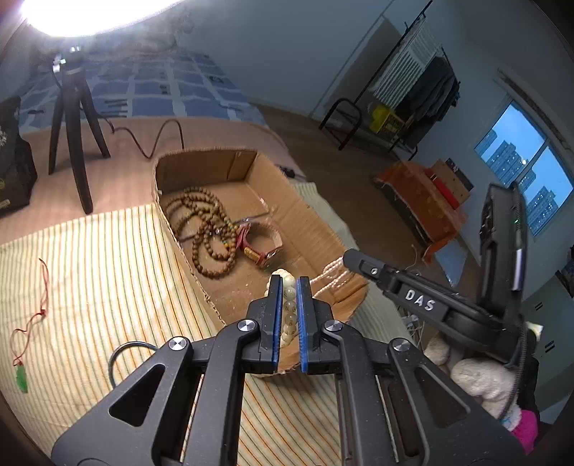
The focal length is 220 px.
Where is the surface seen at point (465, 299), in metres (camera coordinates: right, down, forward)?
(0.095, 0.039, 0.084)

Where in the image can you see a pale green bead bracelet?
(289, 308)

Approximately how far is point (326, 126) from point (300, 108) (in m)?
0.295

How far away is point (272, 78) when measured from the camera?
1466mm

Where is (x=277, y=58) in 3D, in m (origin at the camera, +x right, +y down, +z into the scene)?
(-0.078, -1.266, 1.324)

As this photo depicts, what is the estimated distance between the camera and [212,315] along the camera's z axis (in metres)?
0.175

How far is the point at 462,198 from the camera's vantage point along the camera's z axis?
134.3cm

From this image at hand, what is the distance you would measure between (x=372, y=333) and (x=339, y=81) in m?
2.110

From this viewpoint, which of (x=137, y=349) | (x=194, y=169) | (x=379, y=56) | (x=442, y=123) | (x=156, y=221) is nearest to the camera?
(x=137, y=349)

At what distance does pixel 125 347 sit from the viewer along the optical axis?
5.47 inches

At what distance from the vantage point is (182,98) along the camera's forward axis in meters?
0.497

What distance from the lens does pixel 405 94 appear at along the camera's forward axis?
1596 millimetres

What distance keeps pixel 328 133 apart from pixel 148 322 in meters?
2.005

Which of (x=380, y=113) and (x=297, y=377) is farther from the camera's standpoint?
(x=380, y=113)

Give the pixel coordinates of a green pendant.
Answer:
(21, 378)

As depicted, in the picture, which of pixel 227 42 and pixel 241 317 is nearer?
pixel 241 317

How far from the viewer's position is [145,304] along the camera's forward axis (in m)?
0.176

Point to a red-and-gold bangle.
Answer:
(262, 247)

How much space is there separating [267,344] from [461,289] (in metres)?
1.975

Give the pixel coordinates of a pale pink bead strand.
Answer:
(332,274)

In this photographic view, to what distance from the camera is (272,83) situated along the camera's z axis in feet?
4.931

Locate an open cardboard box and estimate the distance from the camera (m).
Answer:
(316, 229), 0.295 m

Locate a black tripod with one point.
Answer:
(75, 118)
